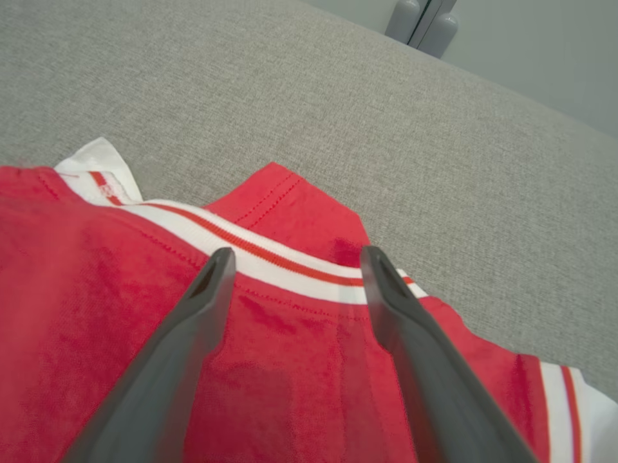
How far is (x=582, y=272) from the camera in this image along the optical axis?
187mm

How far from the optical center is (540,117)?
0.814 ft

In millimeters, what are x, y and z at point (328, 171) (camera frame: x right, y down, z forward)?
(11, -33, 176)

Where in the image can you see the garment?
[3, 290]

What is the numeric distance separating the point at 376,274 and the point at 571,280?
0.154m

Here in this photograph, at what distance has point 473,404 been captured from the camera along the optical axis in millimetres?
61

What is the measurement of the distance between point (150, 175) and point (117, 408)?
0.408 ft

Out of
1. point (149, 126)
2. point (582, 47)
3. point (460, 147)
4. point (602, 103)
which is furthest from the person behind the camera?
point (602, 103)

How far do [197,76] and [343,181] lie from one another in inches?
4.27

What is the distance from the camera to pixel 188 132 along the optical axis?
6.57 inches

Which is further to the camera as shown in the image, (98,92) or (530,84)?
(530,84)

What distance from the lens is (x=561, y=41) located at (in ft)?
1.573

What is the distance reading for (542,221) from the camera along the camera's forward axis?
0.196 m

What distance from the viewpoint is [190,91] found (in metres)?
0.179

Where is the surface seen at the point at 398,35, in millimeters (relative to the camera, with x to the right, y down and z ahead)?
(154, -337, 548)

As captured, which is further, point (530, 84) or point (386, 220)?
point (530, 84)

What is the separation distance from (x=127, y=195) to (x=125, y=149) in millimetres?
30

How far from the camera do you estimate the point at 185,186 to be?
0.506 ft
